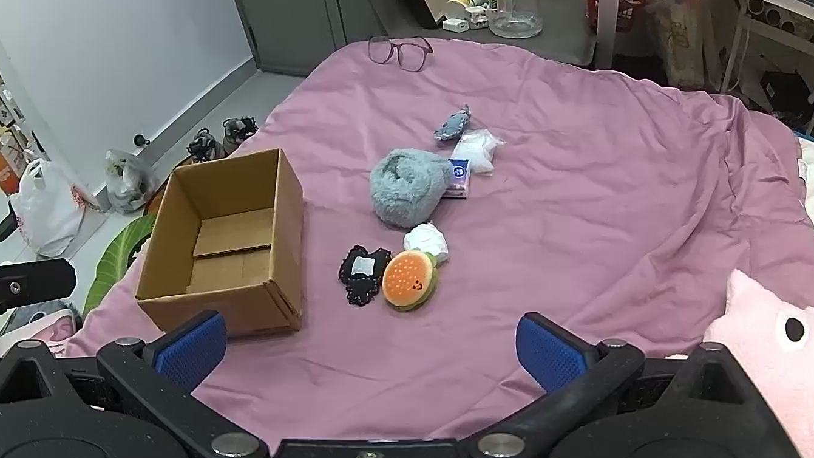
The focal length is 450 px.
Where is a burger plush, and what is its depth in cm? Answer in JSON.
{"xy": [410, 280], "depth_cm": 44.6}
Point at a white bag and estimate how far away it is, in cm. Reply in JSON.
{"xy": [475, 149], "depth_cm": 57.6}
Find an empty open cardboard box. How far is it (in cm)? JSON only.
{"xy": [229, 248], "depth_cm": 56.4}
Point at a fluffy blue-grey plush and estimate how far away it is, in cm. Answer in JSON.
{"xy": [408, 187], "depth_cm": 49.7}
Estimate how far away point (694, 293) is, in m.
0.392
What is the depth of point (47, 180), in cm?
126.1
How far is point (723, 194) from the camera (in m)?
0.462
